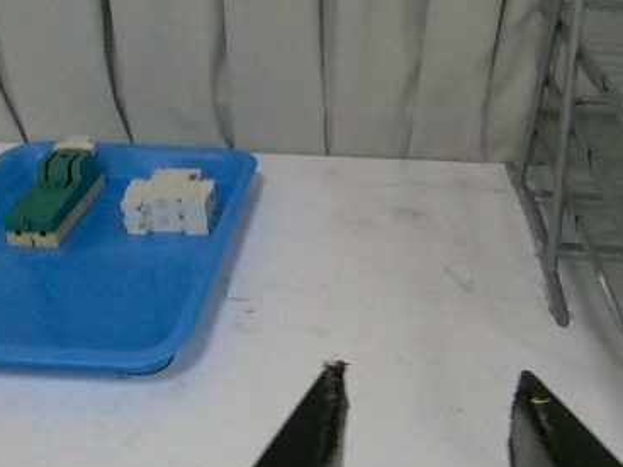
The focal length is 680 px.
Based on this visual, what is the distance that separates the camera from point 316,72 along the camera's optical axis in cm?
69.2

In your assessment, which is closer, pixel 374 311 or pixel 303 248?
pixel 374 311

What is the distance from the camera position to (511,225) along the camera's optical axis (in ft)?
2.103

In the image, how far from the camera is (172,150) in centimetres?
71.1

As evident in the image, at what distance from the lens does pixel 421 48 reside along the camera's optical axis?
670 millimetres

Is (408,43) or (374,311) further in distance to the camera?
(408,43)

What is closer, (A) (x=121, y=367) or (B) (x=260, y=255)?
(A) (x=121, y=367)

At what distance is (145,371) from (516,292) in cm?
29.5

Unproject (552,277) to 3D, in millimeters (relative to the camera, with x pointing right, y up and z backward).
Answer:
(198, -36, -543)

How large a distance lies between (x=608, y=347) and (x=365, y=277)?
0.648ft

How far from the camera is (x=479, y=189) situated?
2.307 ft

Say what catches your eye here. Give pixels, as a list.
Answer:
- rack (613,133)

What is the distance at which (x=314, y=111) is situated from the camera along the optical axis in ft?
2.360

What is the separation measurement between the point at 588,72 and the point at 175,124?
1.428ft

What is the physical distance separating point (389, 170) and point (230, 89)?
19.1cm

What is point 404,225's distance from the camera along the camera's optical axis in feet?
2.104

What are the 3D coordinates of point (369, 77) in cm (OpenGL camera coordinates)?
(6.0, 16.0, -69.3)

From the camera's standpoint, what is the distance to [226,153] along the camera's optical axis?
2.307 feet
